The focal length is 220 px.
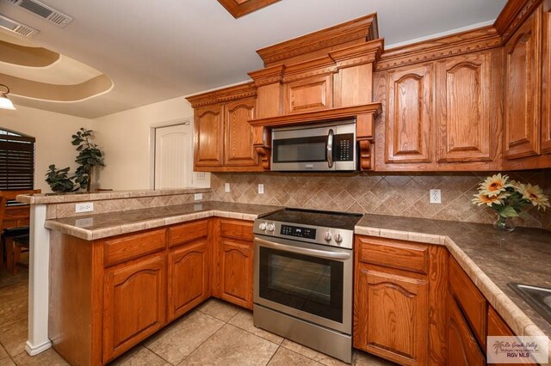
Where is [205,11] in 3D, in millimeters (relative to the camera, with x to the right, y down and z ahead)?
(-506, -1240, 1620)

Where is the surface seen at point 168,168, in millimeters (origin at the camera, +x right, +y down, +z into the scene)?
(-1683, -223, 3525)

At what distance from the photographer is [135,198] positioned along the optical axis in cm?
213

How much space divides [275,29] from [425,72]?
1.18 metres

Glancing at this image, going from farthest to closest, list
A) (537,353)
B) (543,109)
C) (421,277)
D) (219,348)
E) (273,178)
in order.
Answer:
(273,178), (219,348), (421,277), (543,109), (537,353)

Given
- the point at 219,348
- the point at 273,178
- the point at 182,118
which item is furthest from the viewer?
the point at 182,118

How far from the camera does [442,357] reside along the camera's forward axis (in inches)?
52.7

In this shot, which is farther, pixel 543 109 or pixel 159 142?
pixel 159 142

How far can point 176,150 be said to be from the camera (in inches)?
135

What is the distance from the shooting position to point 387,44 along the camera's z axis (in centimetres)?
205

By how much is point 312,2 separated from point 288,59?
1.77ft

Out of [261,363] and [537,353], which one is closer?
[537,353]

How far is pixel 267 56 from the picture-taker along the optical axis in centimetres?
207

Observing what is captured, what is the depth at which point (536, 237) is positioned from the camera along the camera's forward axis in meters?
1.34

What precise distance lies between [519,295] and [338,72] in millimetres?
1666

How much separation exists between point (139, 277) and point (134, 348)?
1.81ft

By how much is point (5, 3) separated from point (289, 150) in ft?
7.45

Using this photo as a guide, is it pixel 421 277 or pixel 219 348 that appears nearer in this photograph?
pixel 421 277

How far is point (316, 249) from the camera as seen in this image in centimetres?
161

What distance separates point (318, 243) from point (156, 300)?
1303 mm

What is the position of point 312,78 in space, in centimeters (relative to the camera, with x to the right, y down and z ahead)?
(31, -89, 191)

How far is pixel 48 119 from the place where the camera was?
13.9 feet

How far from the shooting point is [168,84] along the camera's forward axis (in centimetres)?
292
